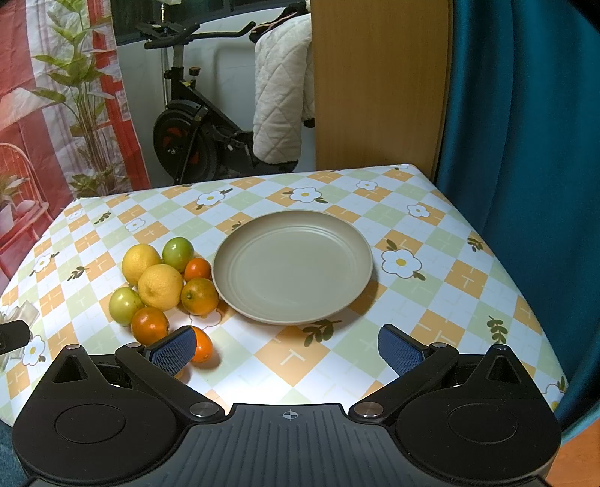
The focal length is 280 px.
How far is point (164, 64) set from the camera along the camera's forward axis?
4.006ft

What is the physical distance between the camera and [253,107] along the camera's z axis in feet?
4.199

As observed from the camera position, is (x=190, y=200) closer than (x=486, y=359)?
No

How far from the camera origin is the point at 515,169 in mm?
342

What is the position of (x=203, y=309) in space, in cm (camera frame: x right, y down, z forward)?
(-9.4, 5.1, 29.4)

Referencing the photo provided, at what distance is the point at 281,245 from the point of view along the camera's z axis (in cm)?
38.5

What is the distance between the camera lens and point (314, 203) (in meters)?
0.467

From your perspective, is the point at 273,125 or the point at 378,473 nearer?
the point at 378,473

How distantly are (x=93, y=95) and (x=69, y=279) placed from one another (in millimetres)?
878

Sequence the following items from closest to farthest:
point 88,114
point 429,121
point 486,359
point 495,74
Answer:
1. point 486,359
2. point 495,74
3. point 429,121
4. point 88,114

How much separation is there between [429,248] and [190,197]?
44.0cm

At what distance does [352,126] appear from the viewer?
59.9 centimetres

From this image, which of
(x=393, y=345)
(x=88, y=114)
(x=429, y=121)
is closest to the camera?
(x=393, y=345)

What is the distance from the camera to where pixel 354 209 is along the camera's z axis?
448 mm

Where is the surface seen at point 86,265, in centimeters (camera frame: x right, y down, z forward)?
(-35.3, 0.4, 39.4)

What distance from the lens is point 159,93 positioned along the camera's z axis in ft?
4.294

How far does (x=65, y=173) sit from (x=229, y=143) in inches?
26.41

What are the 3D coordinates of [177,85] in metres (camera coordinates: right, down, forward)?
(-0.522, -0.827, 1.039)

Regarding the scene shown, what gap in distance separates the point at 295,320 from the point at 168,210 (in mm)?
349

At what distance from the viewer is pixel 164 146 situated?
1.314 meters

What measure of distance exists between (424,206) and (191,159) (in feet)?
3.933

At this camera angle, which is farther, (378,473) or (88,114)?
(88,114)

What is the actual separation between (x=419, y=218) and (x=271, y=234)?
0.241 metres
